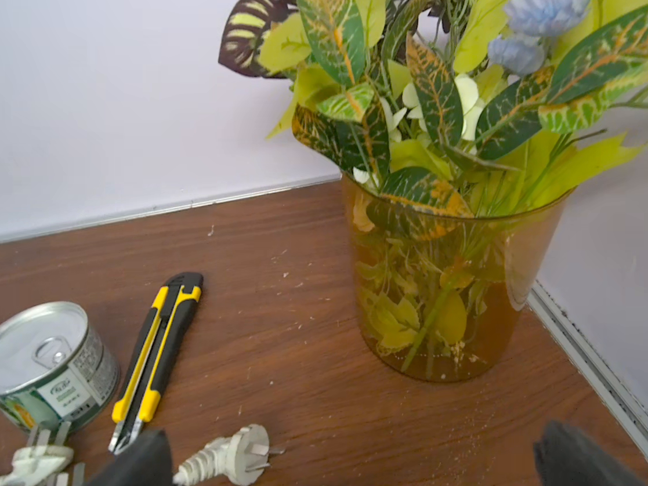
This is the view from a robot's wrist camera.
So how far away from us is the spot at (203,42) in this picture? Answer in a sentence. Seen from the camera, the spot at (203,42) lies at a depth of 453 millimeters.
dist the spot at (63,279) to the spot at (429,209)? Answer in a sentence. The distance of the spot at (63,279) from the spot at (429,209) is about 436 millimeters.
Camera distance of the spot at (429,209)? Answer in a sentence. From the viewpoint of this photo, the spot at (429,209) is 226 millimeters away.
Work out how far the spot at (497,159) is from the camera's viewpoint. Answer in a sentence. Measured from the camera, the spot at (497,159) is 233 millimeters away.
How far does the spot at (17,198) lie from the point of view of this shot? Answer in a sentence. The z-distance from the camera to the spot at (17,198) is 503 millimeters.
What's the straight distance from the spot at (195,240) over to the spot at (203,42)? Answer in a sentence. Going straight from the spot at (195,240) to the spot at (203,42) covers 222 millimeters.
